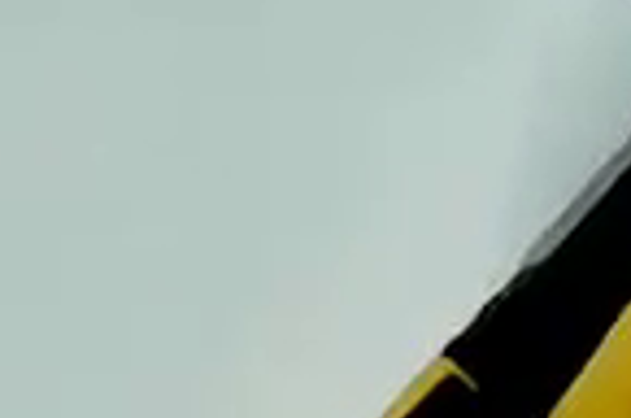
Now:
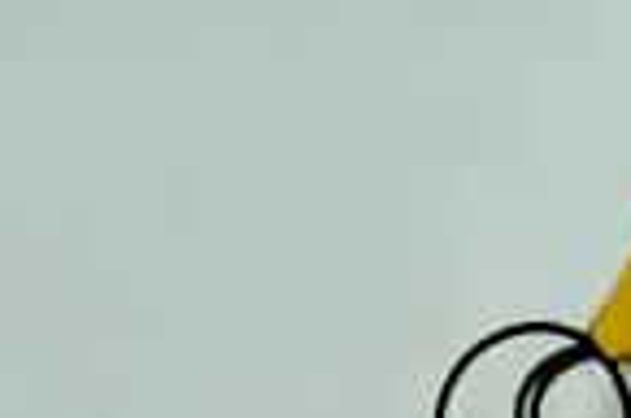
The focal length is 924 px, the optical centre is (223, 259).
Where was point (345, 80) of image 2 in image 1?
[277, 10]
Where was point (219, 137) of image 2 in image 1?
[137, 62]
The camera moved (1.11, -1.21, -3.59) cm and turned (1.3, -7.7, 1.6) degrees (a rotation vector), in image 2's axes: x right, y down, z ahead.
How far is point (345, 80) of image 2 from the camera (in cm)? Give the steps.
Same point in image 1: (277, 10)
Lens distortion: too large to triangulate
Depth by eye ≈ 33.6 cm
